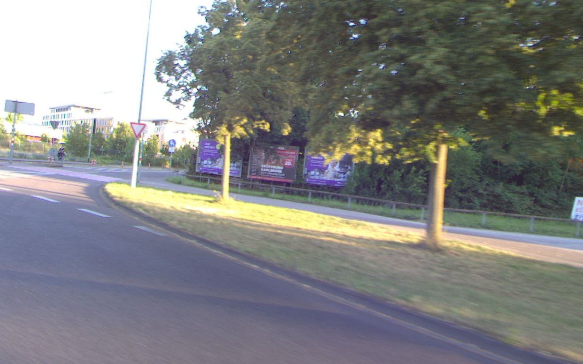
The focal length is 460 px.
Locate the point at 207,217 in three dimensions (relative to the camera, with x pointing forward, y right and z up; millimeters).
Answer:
(13139, -2371, -963)

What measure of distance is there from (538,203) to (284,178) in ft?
59.2

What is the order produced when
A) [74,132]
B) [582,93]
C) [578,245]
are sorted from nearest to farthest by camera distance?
[582,93] < [578,245] < [74,132]

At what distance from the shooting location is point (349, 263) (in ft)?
27.6

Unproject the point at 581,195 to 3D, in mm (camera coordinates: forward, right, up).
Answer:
(33282, 20965, -957)

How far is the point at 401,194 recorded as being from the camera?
29229mm

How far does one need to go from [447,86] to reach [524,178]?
104ft

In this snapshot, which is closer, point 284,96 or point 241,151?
point 284,96

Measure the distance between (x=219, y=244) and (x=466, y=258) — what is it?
655 cm

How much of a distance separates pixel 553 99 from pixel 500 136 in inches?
160

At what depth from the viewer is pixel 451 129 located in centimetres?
833

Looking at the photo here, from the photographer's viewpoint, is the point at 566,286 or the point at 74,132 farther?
the point at 74,132

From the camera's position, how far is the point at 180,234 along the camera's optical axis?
31.9 feet

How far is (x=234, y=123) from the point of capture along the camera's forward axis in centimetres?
1695

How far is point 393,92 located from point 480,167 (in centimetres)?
2784

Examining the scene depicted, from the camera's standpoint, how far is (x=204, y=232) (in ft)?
31.9

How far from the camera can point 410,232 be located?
16.0 meters

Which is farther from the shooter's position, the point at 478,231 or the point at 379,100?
the point at 478,231

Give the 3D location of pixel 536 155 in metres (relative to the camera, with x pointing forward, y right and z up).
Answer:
(7.90, 4.21, 0.44)

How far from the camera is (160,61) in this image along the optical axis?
16695 millimetres

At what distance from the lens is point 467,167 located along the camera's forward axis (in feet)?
100

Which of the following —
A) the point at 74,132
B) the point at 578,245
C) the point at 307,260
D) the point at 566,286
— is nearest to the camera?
the point at 307,260

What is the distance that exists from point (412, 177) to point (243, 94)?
16453 millimetres
